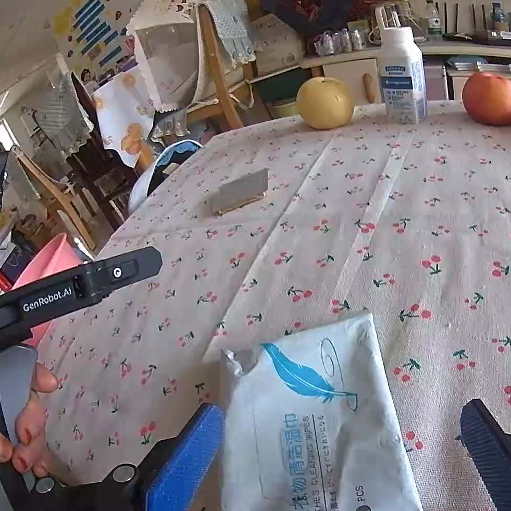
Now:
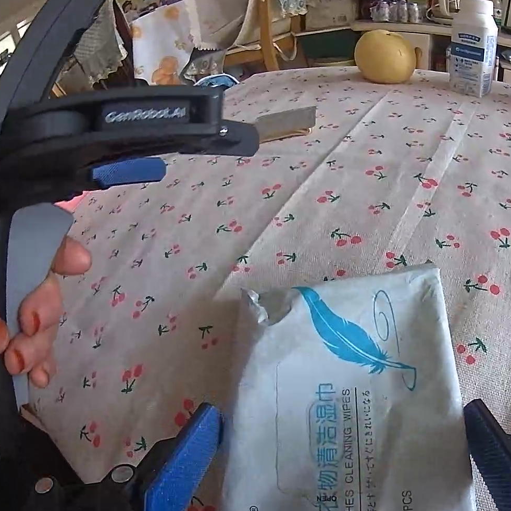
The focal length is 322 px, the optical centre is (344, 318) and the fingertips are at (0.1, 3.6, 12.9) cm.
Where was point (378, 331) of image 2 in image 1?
[326, 370]
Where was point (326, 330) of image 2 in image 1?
[286, 374]
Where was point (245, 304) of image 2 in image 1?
[224, 362]
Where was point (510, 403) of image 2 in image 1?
[444, 409]
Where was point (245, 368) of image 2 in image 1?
[228, 410]
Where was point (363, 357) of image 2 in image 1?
[316, 391]
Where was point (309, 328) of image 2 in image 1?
[273, 375]
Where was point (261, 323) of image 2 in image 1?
[237, 375]
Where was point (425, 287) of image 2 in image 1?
[360, 331]
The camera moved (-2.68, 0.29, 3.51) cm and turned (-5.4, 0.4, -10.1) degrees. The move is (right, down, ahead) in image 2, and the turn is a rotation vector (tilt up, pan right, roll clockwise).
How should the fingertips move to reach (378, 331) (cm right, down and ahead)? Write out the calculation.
Match in image 1: (326, 370)
Lens distortion: small
Without the rotation = (326, 370) rotated by (5.4, -0.4, 10.1) degrees = (318, 335)
Parallax in x = 318 − 378 = -60 px
Pixels from centre = 318 − 344 = -26 px
Depth = (focal length × move right − pixels from centre × move ahead) / parallax = (322 × (-2.68) − (-26) × 3.51) / (-60) = (-862.96 − (-91.26)) / (-60) = -771.7 / (-60) = 12.9 cm
Right of the camera = (x − centre x) × depth / focal length = (378 − 344) × 12.9 / 322 = 1.4 cm
Down from the camera = (y − centre y) × depth / focal length = (331 − 318) × 12.9 / 322 = 0.5 cm
From the fingertips = (right, down, depth) − fingertips = (1.4, 0.5, 12.9) − (0.1, 3.6, 12.9) = (1.3, -3.1, 0.0) cm
Between the fingers? no
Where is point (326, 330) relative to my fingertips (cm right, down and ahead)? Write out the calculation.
Match in image 1: (286, 374)
Lens distortion: small
Without the rotation = (286, 374) rotated by (5.4, -0.4, 10.1) degrees = (278, 332)
Parallax in x = 278 − 326 = -48 px
Pixels from centre = 278 − 344 = -66 px
Depth = (focal length × move right − pixels from centre × move ahead) / parallax = (322 × (-2.68) − (-66) × 3.51) / (-48) = (-862.96 − (-231.66)) / (-48) = -631.3 / (-48) = 13.2 cm
Right of the camera = (x − centre x) × depth / focal length = (326 − 344) × 13.2 / 322 = -0.7 cm
Down from the camera = (y − centre y) × depth / focal length = (330 − 318) × 13.2 / 322 = 0.5 cm
From the fingertips = (right, down, depth) − fingertips = (-0.7, 0.5, 13.2) − (0.1, 3.6, 12.9) = (-0.8, -3.1, 0.3) cm
Between the fingers? no
